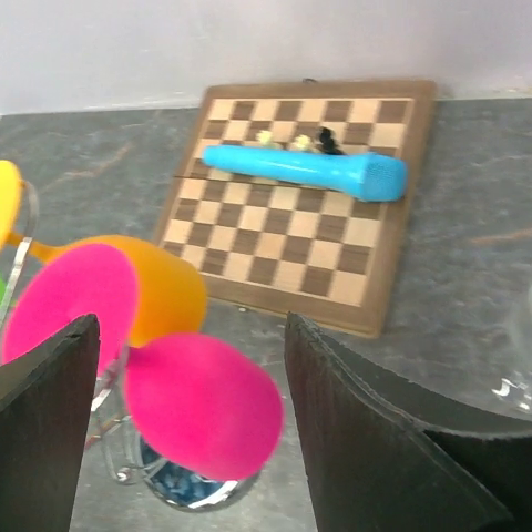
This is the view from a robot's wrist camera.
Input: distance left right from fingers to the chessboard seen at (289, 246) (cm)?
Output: right by 10.4
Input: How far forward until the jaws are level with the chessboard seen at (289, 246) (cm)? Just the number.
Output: 26.7
